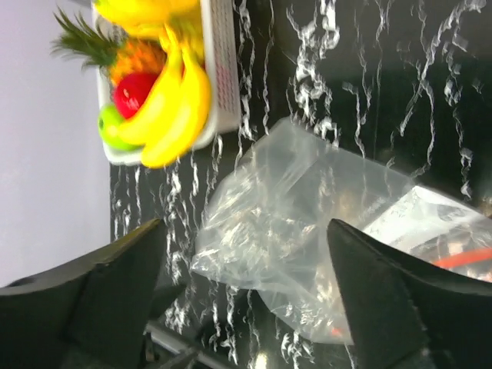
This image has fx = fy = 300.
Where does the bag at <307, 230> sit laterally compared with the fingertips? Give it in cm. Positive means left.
-8.1
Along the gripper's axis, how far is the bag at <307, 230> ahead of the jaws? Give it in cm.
13.9
